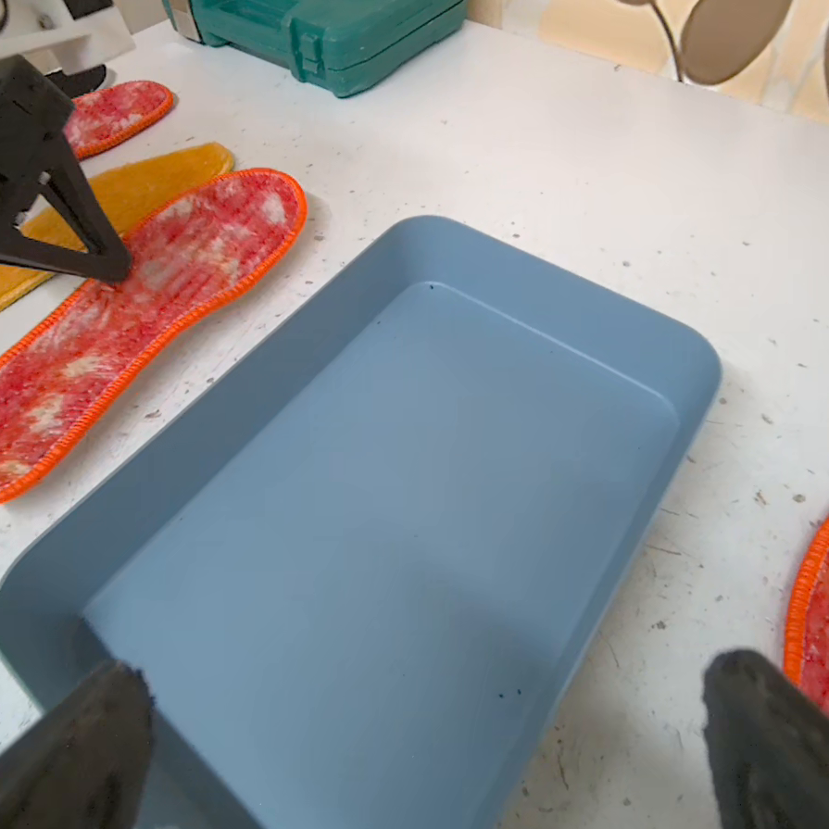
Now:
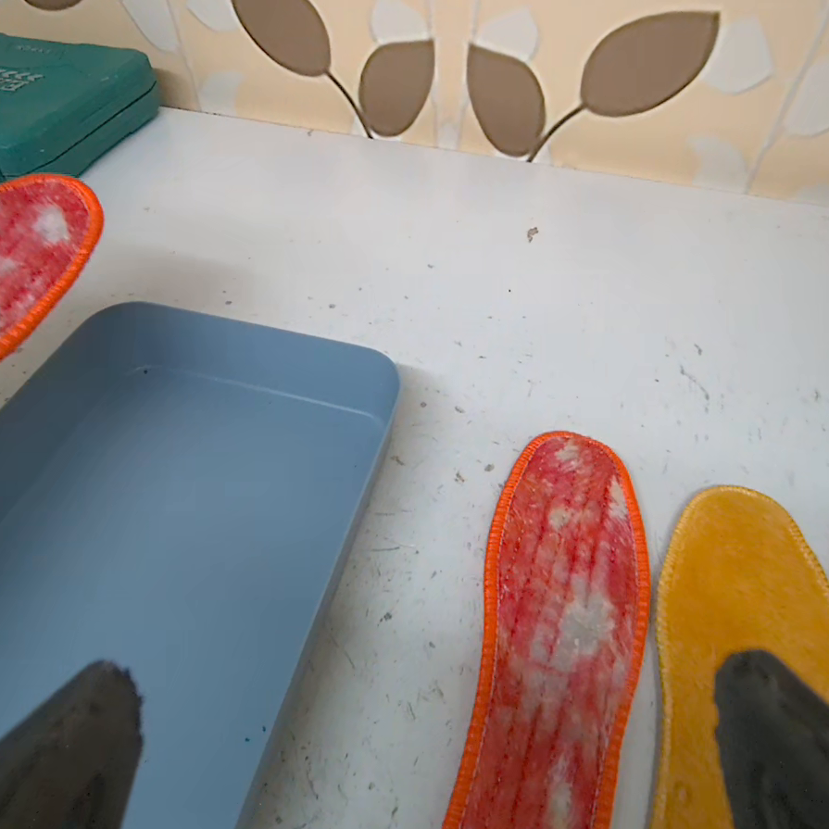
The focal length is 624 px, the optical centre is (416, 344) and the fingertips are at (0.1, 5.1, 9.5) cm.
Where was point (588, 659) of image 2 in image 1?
out of view
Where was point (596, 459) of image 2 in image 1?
out of view
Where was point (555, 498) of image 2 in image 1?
out of view
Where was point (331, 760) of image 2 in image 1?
[585, 756]
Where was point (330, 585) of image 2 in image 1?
[609, 572]
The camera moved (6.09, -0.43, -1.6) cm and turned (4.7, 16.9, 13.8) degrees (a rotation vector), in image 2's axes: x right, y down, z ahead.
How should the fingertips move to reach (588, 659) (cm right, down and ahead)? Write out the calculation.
Same point in image 1: out of view, so can't triangulate
Depth ≈ 26.2 cm
Right of the camera ≈ 7.2 cm
Down from the camera ≈ 12.3 cm
From the fingertips = (right, down, depth) - fingertips = (7.2, 12.3, 26.2) - (0.1, 5.1, 9.5) = (7.1, 7.2, 16.7) cm
If I closed now, would that point be between the fingertips? no
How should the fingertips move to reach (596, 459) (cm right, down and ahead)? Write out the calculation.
Same point in image 1: out of view, so can't triangulate
Depth ≈ 33.1 cm
Right of the camera ≈ 9.5 cm
Down from the camera ≈ 5.7 cm
From the fingertips = (right, down, depth) - fingertips = (9.5, 5.7, 33.1) - (0.1, 5.1, 9.5) = (9.4, 0.6, 23.6) cm
If I closed now, would that point be between the fingertips? no
